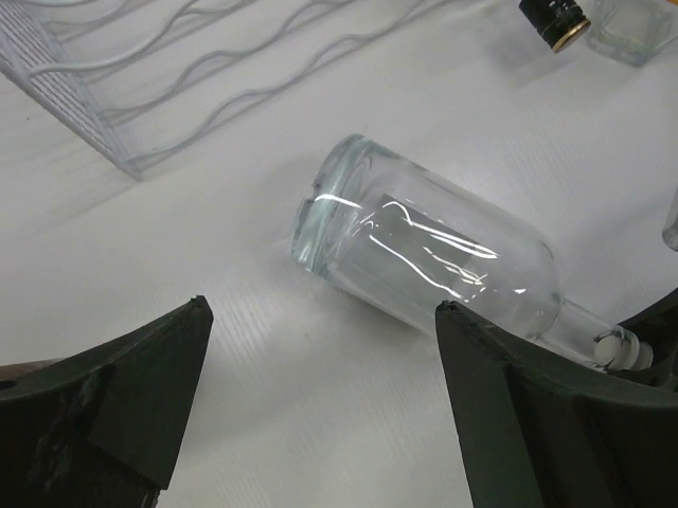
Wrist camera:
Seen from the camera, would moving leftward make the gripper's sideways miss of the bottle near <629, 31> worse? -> yes
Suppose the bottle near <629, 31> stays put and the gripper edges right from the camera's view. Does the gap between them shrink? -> yes
